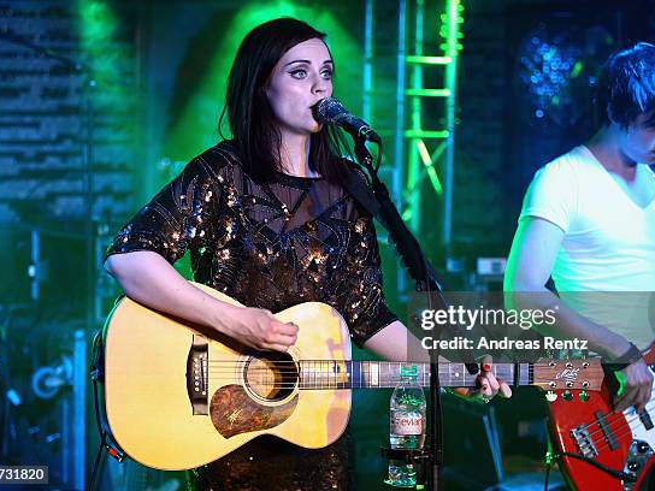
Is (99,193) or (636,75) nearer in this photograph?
(636,75)

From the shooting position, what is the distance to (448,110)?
5600 millimetres

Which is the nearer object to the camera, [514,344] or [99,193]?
[514,344]

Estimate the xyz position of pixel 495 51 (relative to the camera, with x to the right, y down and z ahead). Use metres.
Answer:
(0.99, -1.14, 5.49)

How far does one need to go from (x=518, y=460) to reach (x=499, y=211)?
1.52 meters

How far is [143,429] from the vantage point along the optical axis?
261 cm

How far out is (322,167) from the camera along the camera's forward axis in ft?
9.52

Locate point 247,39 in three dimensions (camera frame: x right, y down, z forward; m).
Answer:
(-0.25, -0.63, 2.88)

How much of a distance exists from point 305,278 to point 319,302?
0.08 meters

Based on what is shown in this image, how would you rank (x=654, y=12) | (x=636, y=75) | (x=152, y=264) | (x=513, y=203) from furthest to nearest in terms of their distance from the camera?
1. (x=513, y=203)
2. (x=654, y=12)
3. (x=636, y=75)
4. (x=152, y=264)

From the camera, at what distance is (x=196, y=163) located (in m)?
2.75

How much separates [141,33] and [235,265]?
3210 mm

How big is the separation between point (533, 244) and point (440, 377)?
105 centimetres

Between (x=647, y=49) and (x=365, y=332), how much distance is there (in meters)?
1.88

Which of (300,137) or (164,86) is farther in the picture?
(164,86)

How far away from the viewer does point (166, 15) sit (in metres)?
5.67

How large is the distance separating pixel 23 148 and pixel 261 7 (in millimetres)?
1562

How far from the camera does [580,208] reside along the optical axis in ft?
11.8

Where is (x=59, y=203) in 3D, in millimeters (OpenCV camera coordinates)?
(-1486, -230, 5221)

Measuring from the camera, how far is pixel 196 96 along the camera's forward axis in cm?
567

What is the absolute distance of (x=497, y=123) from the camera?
5557mm

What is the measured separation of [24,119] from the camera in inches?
204

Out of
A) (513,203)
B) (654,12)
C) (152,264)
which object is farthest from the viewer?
(513,203)
